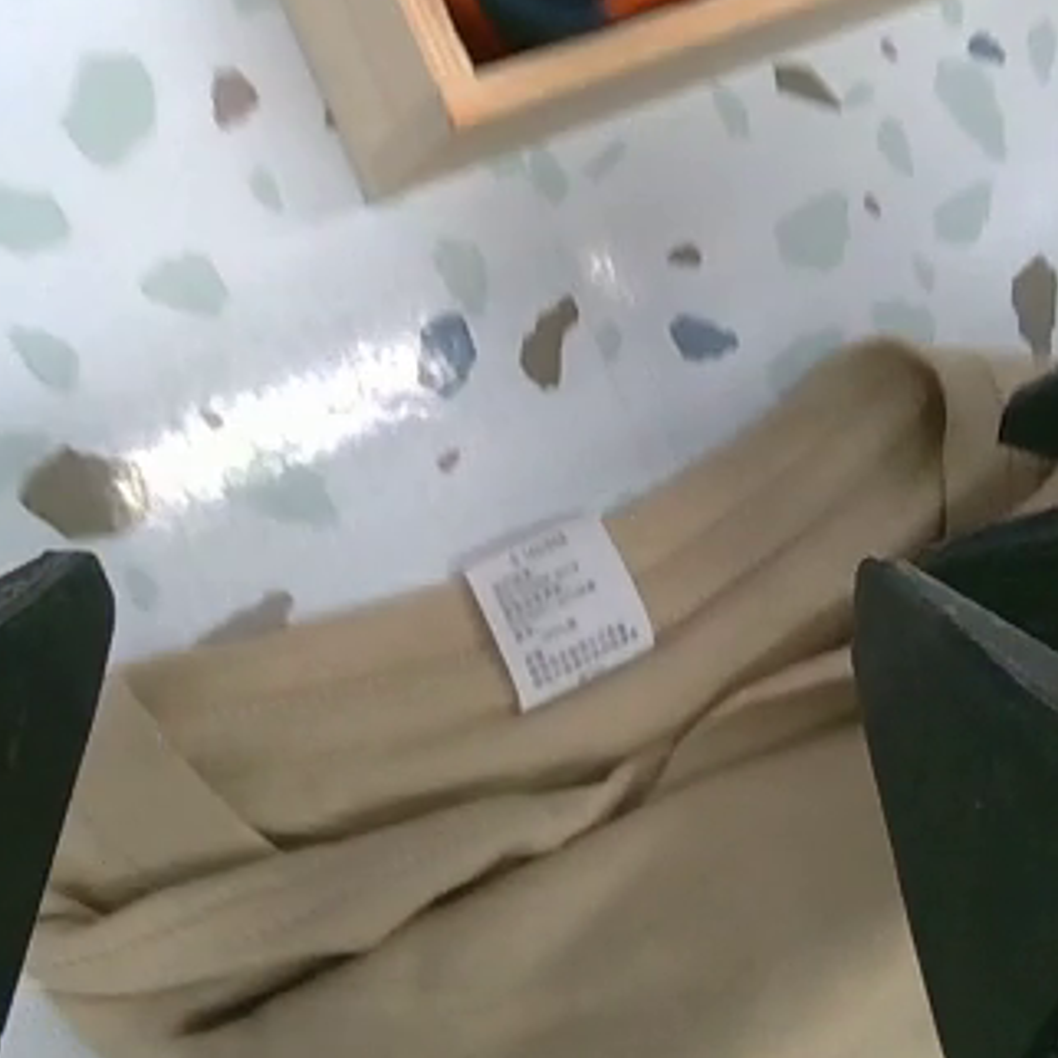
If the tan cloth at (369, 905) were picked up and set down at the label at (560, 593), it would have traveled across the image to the right.
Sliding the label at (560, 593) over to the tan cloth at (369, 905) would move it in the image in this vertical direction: down.
